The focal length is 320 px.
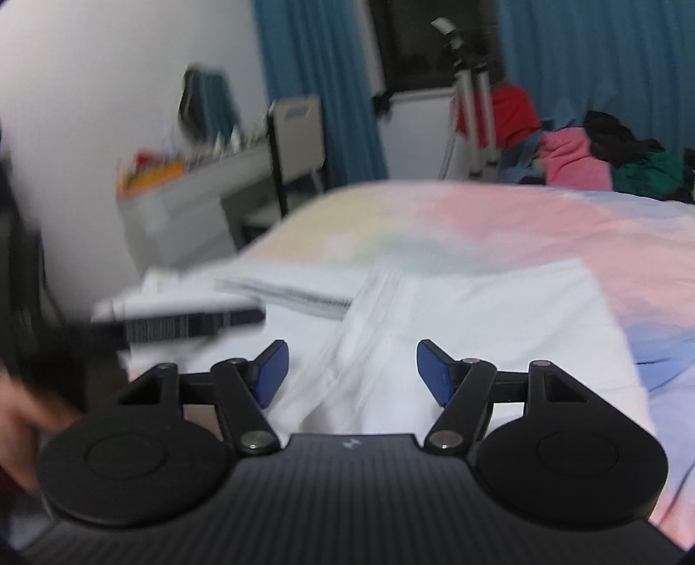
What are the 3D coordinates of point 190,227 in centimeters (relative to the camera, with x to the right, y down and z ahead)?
(-69.3, -19.2, 122.8)

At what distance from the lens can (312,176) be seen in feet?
6.739

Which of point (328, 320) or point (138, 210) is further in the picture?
point (138, 210)

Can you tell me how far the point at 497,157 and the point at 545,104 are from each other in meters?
0.437

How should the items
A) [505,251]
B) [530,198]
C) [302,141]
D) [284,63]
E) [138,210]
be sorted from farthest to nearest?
[284,63] → [302,141] → [138,210] → [530,198] → [505,251]

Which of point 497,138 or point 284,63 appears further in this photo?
point 284,63

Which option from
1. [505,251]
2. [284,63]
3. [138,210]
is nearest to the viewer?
[505,251]

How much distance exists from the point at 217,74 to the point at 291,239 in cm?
163.4

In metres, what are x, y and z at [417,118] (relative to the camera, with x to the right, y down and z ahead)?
(0.369, -0.906, 1.727)

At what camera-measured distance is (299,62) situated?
5.867 ft

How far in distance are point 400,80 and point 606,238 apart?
5.716 feet

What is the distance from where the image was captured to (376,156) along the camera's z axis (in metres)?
1.895

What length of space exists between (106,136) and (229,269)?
135.4cm

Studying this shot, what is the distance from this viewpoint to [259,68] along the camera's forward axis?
1.859 metres

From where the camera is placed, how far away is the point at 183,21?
4.154ft

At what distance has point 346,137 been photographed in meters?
1.883

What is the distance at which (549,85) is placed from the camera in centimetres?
117.9

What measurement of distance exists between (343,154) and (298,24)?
3.117 feet

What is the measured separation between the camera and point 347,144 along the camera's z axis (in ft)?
6.254

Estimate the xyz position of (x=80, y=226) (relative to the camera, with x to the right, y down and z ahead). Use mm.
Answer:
(-1292, -218, 1101)

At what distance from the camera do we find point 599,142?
1.028m

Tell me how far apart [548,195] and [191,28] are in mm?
2043

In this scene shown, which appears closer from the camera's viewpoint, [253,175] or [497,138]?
[497,138]
